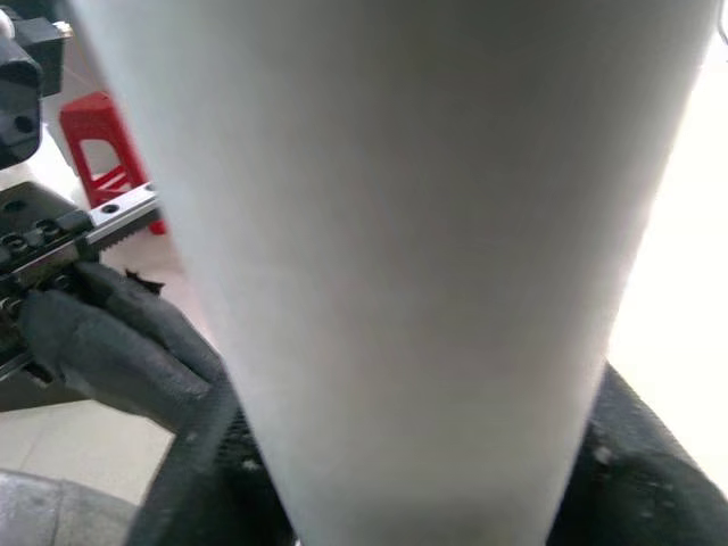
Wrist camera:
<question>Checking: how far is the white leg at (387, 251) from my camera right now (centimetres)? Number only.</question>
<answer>4.7</answer>
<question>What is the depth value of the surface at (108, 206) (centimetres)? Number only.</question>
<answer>16.3</answer>
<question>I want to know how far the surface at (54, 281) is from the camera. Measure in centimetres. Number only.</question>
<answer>14.6</answer>
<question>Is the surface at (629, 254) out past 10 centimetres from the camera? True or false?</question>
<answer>False</answer>
